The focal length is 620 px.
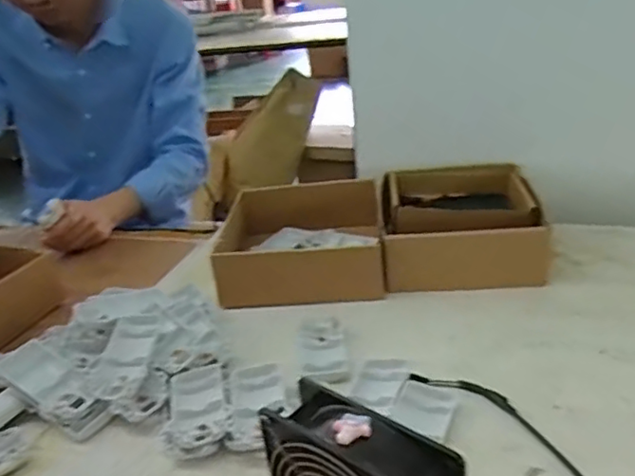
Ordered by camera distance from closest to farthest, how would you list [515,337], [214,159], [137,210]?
[515,337] < [137,210] < [214,159]

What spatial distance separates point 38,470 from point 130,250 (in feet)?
1.43

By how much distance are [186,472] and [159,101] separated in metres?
0.78

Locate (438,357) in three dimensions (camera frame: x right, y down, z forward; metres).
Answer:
(0.113, 0.111, 0.585)

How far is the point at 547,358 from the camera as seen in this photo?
57.2 cm

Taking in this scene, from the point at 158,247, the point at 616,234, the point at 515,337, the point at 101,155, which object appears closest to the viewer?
the point at 515,337

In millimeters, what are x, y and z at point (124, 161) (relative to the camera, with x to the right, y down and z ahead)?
(-377, -149, 1213)

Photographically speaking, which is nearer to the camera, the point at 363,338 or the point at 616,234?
the point at 363,338

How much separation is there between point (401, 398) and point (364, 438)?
18.6 cm

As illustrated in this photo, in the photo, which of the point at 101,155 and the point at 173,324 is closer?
the point at 173,324

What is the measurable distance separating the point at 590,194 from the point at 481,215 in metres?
0.53

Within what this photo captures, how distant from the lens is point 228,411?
1.682ft

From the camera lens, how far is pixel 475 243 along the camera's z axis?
2.253 feet

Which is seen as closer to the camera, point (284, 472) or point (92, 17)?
point (284, 472)

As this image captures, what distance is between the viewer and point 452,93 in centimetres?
97.6

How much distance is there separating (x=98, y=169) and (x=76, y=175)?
5.3 centimetres

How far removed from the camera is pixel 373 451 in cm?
34.3

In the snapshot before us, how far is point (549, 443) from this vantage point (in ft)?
1.59

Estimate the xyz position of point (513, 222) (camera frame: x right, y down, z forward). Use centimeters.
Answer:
(22.1, -1.8, 70.7)

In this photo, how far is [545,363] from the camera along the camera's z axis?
22.36 inches

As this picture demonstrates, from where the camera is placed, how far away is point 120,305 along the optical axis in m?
0.63

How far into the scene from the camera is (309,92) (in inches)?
100.64

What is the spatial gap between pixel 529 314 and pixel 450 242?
0.367 ft
